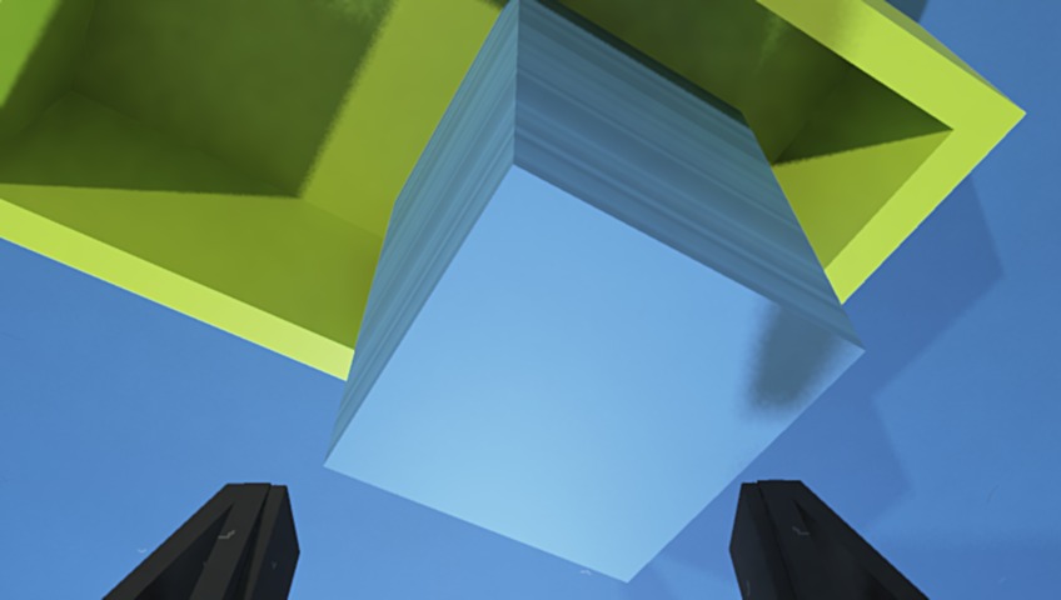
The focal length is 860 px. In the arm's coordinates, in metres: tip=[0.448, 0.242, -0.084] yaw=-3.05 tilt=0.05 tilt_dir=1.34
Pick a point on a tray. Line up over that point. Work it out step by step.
Tray: at (342, 100)
Where the gripper would land: (516, 460)
Gap right in the image ≈ -0.026 m
Gap up in the image ≈ 0.015 m
Image right, in the arm's axes = (cos(yaw), sin(yaw)) = (cos(-3.05), sin(-3.05)) = (-0.996, -0.091)
Image up, in the arm's axes = (-sin(yaw), cos(yaw)) = (0.091, -0.996)
Move = gap right · image right + gap up · image up = -0.026 · (-0.996, -0.091) + 0.015 · (0.091, -0.996) = (0.027, -0.013) m
Target = tip + move = (0.448, 0.242) + (0.027, -0.013) = (0.475, 0.229) m
Length of the move = √(0.027² + (-0.013)²) = 0.030 m
Lined up to begin with (within 0.02 m)? 0.030 ≥ 0.02, so no
